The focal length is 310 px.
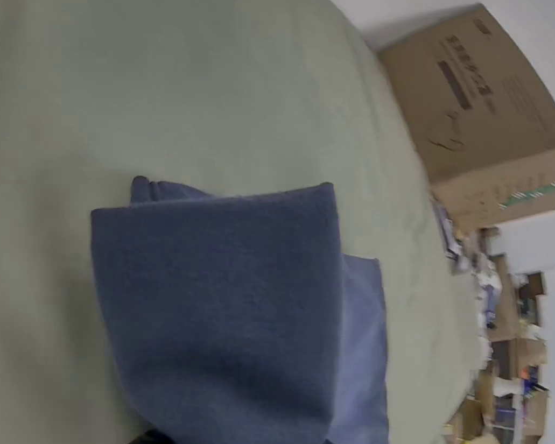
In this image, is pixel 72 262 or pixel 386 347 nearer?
pixel 72 262

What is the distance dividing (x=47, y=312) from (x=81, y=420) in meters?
0.046

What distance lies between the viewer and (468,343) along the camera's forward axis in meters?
0.736

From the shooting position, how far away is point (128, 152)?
14.5cm

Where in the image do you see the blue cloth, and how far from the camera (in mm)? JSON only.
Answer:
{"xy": [218, 321], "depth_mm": 75}

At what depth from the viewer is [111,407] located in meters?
0.095

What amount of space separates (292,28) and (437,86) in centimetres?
71.2

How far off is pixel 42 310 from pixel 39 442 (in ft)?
0.173

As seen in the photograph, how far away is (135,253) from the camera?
7.7 cm

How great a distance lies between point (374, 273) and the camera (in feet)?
1.068

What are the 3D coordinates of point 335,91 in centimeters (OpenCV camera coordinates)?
(8.6, -19.1, 42.6)

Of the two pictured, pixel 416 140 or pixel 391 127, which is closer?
pixel 391 127

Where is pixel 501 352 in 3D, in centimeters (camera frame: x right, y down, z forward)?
(170.3, 83.3, 175.5)

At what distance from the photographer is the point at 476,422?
1.110 m

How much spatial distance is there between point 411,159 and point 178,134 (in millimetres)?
690

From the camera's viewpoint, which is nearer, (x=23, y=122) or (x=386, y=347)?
(x=23, y=122)

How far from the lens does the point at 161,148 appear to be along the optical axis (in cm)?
16.2

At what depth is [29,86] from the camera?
0.364ft
